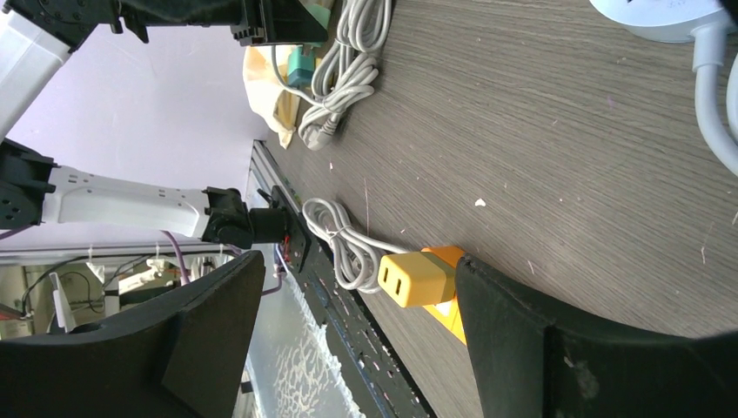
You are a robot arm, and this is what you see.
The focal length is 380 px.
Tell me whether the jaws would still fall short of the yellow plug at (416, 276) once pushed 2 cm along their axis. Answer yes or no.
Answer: yes
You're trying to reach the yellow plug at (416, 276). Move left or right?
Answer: right
